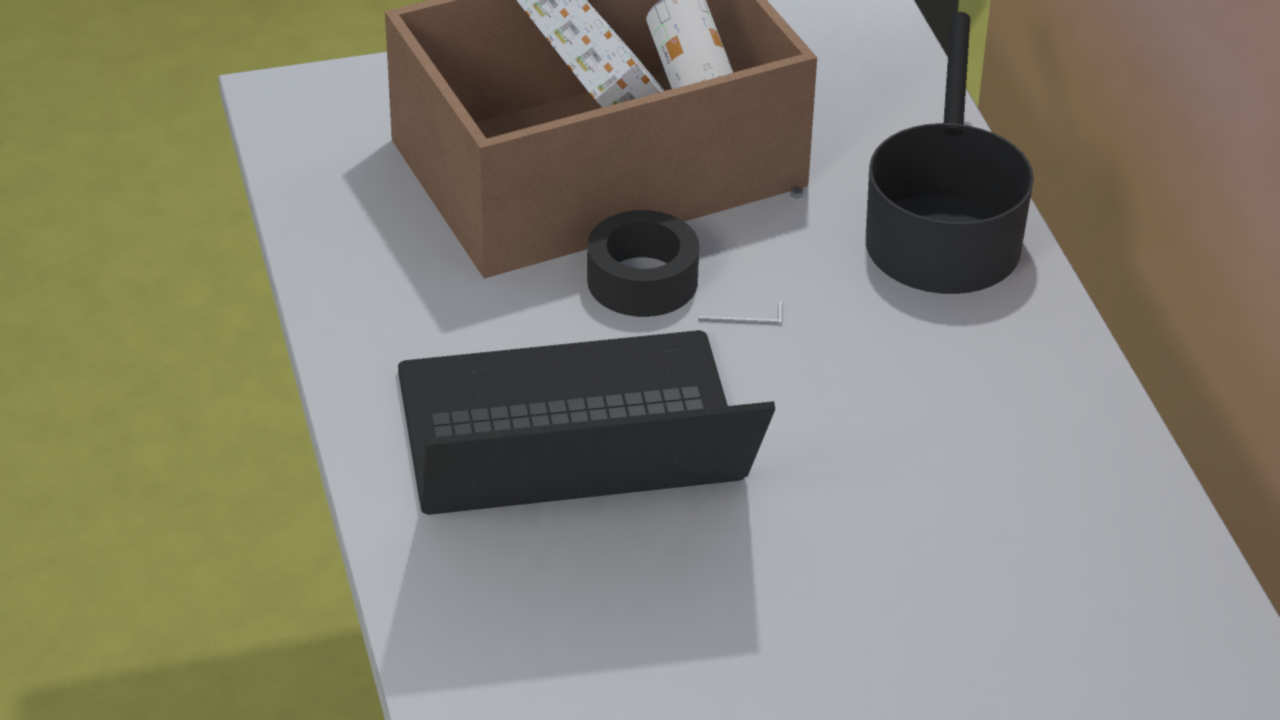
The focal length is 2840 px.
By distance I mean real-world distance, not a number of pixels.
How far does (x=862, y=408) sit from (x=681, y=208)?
33.9 centimetres

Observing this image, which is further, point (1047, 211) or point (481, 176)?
point (1047, 211)

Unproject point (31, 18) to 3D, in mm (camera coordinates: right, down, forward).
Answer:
(-998, -560, 4663)

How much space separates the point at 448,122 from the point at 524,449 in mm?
494

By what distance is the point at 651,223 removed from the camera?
2942 mm

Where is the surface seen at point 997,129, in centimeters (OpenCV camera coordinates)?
(43.9, -28.3, 348.8)

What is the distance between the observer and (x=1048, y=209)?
11.026ft

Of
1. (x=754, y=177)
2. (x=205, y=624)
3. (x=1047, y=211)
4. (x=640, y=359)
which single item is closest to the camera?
(x=640, y=359)

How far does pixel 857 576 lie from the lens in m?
2.631

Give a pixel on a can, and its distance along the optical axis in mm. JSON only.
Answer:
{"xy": [687, 41], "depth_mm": 2975}

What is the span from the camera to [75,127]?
444.4 centimetres

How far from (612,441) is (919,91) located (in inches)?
32.21

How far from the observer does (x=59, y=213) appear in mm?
4283

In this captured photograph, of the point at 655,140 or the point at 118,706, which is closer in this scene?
the point at 655,140

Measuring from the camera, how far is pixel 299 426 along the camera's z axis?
3.940 meters

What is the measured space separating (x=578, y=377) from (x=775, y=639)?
38.5 cm

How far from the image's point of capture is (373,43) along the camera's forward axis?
4.625 metres

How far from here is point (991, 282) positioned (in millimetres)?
2943
